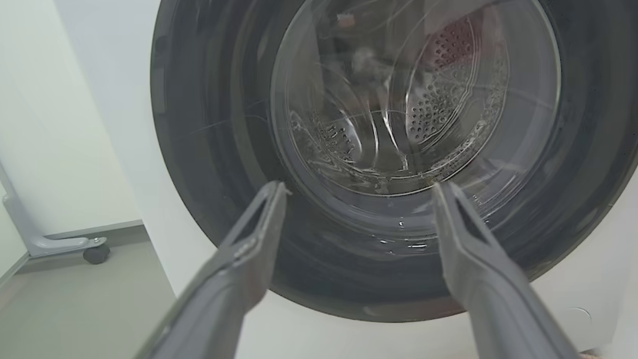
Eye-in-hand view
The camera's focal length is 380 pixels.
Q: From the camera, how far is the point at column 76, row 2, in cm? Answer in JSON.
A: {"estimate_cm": 31.6}
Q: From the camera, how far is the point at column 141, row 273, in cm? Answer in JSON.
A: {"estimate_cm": 106.3}
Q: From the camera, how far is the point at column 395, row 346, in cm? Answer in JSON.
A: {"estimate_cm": 50.0}
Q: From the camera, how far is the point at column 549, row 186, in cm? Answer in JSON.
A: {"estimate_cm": 39.9}
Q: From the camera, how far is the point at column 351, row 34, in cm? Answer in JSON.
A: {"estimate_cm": 35.9}
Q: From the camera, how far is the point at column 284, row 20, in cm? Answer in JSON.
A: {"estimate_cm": 32.4}
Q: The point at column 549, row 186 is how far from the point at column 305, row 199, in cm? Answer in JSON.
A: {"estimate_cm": 27.6}
